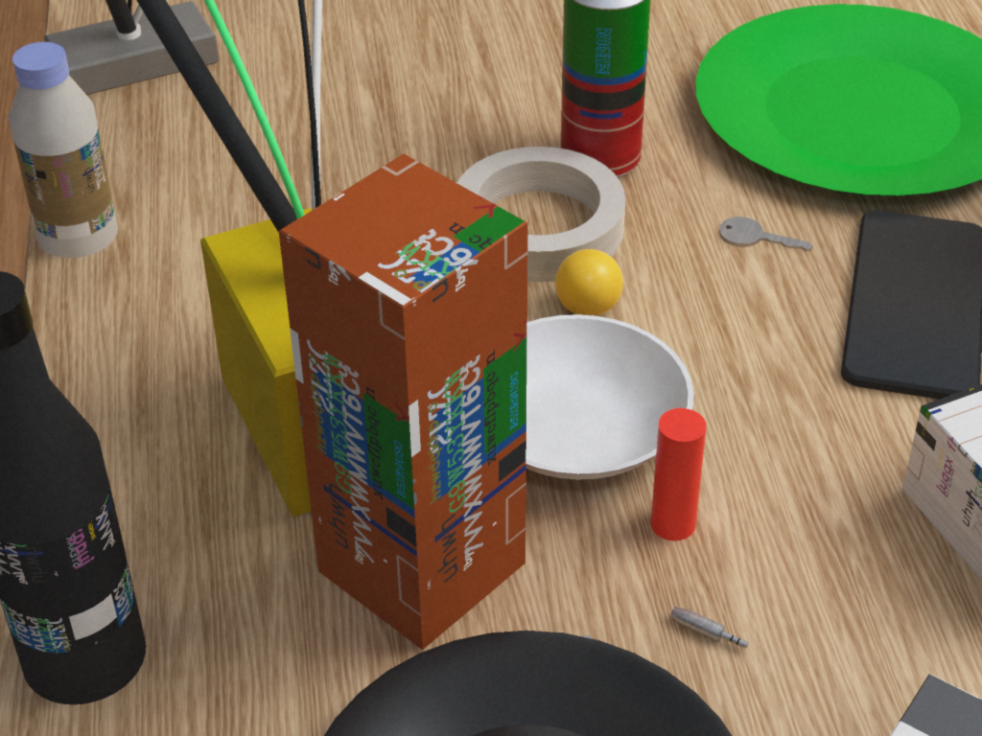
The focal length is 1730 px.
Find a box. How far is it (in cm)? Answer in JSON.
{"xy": [411, 391], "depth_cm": 72.9}
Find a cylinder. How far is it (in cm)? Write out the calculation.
Position in the image: (677, 473)
Opposite edges: (655, 472), (700, 476)
Size in the image = √((700 - 655)² + (476 - 472)²) = 45 px
Real size ≈ 2.2 cm
Depth = focal length × real size / size in the image = 1730 × 2.2 / 45 = 84.6 cm
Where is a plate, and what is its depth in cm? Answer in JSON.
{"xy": [850, 98], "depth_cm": 118.4}
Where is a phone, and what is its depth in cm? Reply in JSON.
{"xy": [915, 306], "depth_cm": 101.9}
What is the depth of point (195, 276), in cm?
105.7
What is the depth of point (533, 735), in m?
0.805
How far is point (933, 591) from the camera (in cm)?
87.1
